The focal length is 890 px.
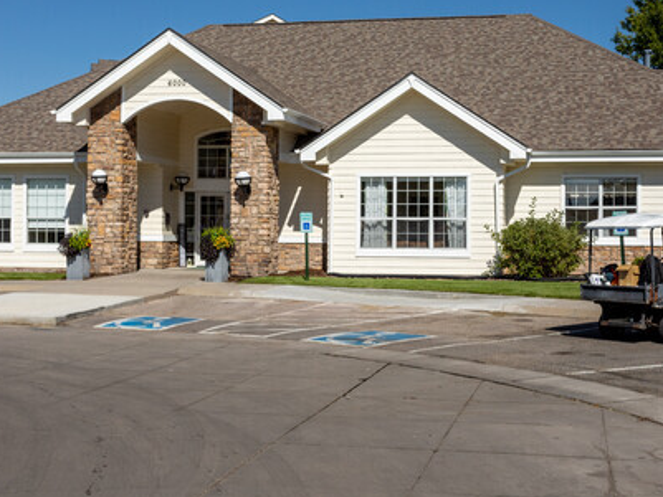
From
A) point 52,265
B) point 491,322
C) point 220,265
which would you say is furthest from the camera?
point 52,265

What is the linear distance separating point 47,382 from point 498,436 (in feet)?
18.6

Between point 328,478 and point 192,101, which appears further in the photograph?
point 192,101

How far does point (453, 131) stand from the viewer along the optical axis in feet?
77.4

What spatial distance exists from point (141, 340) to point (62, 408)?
211 inches

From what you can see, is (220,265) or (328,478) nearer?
(328,478)

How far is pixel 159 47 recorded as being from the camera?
76.8 feet

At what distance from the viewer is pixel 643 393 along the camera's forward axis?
1020 centimetres

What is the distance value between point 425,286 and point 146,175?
9.70 metres

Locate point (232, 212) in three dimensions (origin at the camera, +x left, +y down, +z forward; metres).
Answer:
(2.60, -0.96, 23.52)

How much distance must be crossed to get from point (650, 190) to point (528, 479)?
1862 centimetres

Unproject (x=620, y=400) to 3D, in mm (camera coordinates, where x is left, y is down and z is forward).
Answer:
(-3212, 1689, 9817)

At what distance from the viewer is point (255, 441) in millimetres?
8014

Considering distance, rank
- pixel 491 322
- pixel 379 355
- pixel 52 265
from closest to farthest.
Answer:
pixel 379 355 < pixel 491 322 < pixel 52 265

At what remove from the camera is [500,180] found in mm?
23287

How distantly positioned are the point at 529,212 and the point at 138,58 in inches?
442

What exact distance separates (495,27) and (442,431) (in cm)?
2484

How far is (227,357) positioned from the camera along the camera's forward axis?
42.4 feet

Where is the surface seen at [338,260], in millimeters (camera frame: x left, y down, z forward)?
(-185, 312, 24322)

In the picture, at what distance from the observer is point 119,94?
2427cm

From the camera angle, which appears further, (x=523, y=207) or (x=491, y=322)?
(x=523, y=207)

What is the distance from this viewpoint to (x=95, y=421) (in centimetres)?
882

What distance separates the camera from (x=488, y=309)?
59.9ft
